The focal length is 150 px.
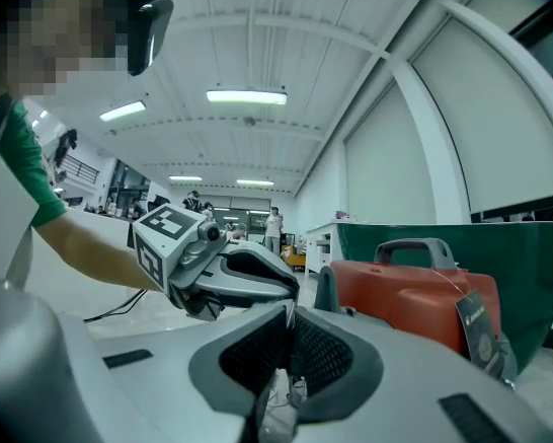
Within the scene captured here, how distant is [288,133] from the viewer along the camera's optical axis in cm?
285.5

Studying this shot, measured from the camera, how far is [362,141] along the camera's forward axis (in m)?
2.098

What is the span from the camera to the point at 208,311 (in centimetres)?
18.8

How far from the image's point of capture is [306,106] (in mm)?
2374

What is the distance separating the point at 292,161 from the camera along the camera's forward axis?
4.312m

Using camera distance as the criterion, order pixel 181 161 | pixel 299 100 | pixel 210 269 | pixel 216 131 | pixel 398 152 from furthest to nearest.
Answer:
pixel 181 161
pixel 216 131
pixel 299 100
pixel 398 152
pixel 210 269

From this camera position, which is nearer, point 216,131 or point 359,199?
point 359,199

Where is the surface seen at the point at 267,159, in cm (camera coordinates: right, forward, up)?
(-26.6, 428.9, 178.7)

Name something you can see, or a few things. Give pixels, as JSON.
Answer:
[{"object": "vacuum", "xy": [415, 295]}, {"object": "dark green bin", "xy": [456, 243]}]

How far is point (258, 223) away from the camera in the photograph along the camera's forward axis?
5515 mm

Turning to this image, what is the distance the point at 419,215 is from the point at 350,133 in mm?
2085

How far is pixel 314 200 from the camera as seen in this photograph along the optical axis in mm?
3817

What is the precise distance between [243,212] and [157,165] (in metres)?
3.426

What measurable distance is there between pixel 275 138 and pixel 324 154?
1190 millimetres

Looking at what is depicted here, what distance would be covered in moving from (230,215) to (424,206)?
5460 mm

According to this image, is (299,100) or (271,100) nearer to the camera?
(271,100)

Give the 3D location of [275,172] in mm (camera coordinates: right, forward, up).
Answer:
(-30, 4830, 1567)

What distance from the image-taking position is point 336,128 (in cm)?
265.2
